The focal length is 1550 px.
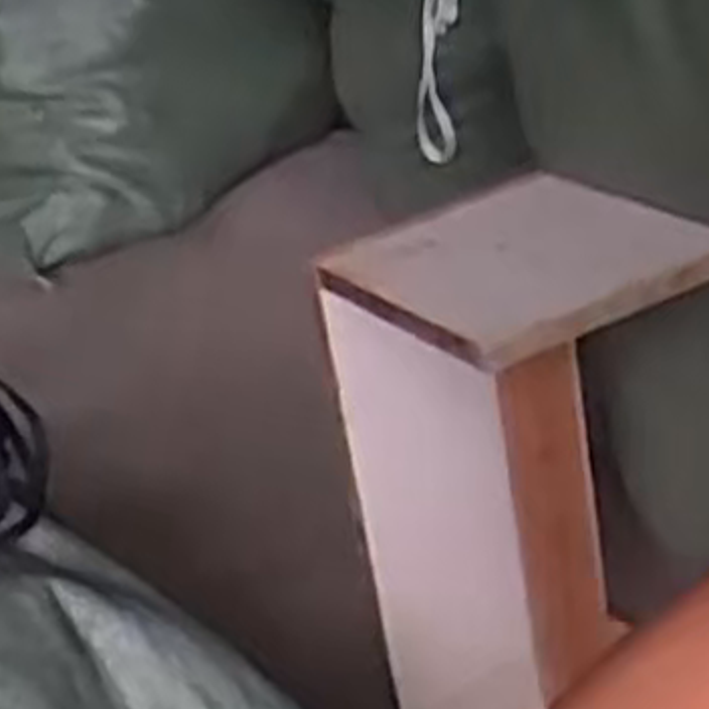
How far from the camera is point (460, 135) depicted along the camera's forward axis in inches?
66.18

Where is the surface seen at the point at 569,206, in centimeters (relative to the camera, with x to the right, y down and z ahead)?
(15.5, -10.7, 110.9)

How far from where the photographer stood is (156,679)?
88.0 cm

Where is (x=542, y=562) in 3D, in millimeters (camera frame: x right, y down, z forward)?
(149, 165, 1219)

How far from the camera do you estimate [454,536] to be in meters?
1.182

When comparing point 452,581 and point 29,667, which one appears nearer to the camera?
point 29,667

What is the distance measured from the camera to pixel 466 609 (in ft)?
4.065

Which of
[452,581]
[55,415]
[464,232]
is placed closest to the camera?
[464,232]

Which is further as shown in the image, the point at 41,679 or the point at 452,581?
the point at 452,581

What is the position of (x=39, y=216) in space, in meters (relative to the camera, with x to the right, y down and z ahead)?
(-0.502, -0.222, 2.537)

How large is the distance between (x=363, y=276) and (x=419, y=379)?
0.276 feet

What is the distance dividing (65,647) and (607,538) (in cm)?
55.2

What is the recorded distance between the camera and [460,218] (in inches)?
43.04

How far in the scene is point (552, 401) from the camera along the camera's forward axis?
108.7 cm

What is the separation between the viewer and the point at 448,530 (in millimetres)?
1177

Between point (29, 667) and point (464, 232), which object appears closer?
point (29, 667)

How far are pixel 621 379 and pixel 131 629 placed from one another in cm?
41.0

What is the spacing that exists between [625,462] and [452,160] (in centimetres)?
61.0

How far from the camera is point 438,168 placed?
173.8 centimetres

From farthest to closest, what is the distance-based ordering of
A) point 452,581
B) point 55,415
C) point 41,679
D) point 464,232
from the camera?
point 55,415 → point 452,581 → point 464,232 → point 41,679

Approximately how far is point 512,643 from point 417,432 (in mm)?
264

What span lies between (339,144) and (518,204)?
1.431 m

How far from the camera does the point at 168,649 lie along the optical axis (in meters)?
0.891
